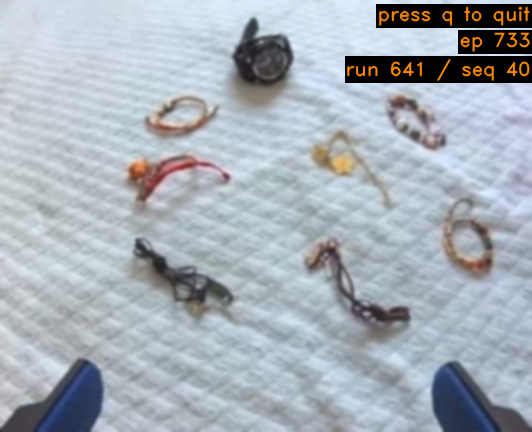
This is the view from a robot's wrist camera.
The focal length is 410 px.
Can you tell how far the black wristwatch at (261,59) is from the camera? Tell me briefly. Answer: Maybe 44.0 cm.
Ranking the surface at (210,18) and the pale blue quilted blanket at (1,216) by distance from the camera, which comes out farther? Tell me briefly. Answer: The surface at (210,18).
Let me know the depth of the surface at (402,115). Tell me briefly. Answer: It's about 42.6 cm away.
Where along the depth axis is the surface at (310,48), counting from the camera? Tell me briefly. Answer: It's about 49.7 cm away.
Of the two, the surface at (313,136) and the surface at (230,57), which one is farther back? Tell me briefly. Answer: My answer is the surface at (230,57).
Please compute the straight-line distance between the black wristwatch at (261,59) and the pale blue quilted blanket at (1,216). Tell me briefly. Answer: Approximately 33.0 cm.
